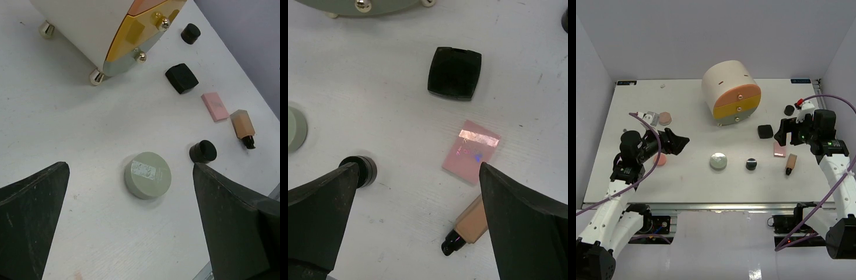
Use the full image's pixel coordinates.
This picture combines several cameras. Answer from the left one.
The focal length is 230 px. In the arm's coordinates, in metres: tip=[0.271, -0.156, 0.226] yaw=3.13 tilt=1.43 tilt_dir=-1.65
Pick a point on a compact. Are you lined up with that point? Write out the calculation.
Compact: at (148, 175)
Where the gripper would land if lowered straight down: (65, 222)
Error right in the picture ≈ 0.111 m
Error up in the picture ≈ 0.080 m
Picture right, in the arm's axes = (cos(yaw), sin(yaw)) = (cos(3.13), sin(3.13)) = (-1.000, 0.012)
Picture up, in the arm's axes = (-sin(yaw), cos(yaw)) = (-0.012, -1.000)
Move = error right × picture right + error up × picture up = 0.111 × (-1.000, 0.012) + 0.080 × (-0.012, -1.000) = (-0.112, -0.079) m
New position = tip + move = (0.271, -0.156) + (-0.112, -0.079) = (0.159, -0.235) m
Length of the move = √((-0.112)² + (-0.079)²) = 0.137 m
Lined up (within 0.02 m)? 0.137 ≥ 0.02, so no
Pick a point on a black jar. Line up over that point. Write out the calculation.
Black jar: at (203, 151)
Where the gripper would land if lowered straight down: (65, 222)
Error right in the picture ≈ 0.230 m
Error up in the picture ≈ 0.148 m
Picture right, in the arm's axes = (cos(yaw), sin(yaw)) = (cos(3.13), sin(3.13)) = (-1.000, 0.012)
Picture up, in the arm's axes = (-sin(yaw), cos(yaw)) = (-0.012, -1.000)
Move = error right × picture right + error up × picture up = 0.230 × (-1.000, 0.012) + 0.148 × (-0.012, -1.000) = (-0.232, -0.145) m
New position = tip + move = (0.271, -0.156) + (-0.232, -0.145) = (0.039, -0.301) m
Length of the move = √((-0.232)² + (-0.145)²) = 0.274 m
Lined up already (within 0.02 m)? 0.274 ≥ 0.02, so no
